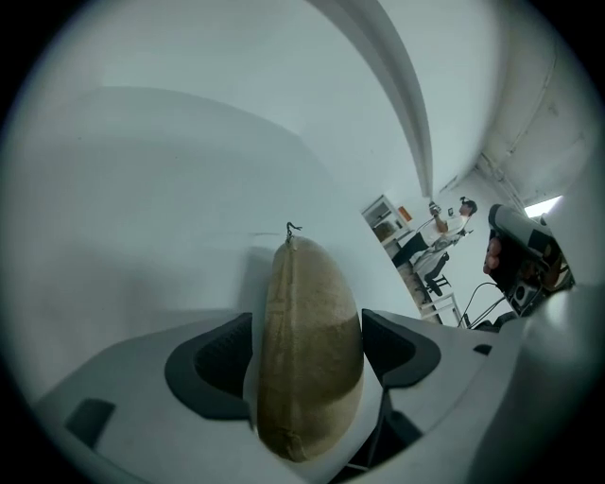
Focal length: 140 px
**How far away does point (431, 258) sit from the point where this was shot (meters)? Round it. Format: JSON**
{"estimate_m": 2.89}

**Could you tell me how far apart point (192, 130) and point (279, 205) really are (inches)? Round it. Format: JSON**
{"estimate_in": 12}

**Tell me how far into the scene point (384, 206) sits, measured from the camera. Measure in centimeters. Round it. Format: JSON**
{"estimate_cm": 227}

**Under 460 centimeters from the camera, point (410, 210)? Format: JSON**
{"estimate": true}

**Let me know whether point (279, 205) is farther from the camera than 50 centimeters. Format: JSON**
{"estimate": false}

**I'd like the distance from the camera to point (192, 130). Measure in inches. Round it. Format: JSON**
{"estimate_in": 9}

